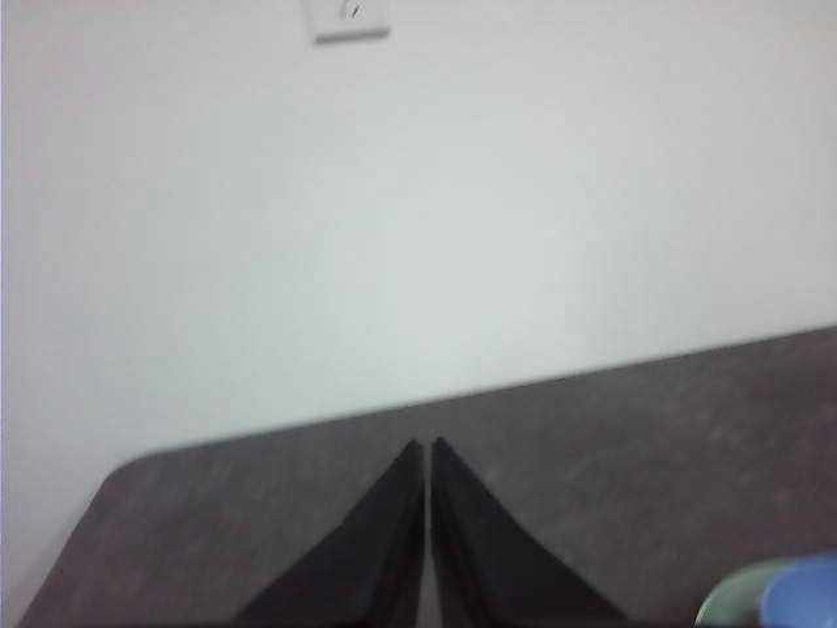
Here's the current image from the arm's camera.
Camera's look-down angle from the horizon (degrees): 19 deg
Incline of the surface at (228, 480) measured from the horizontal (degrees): 0 deg
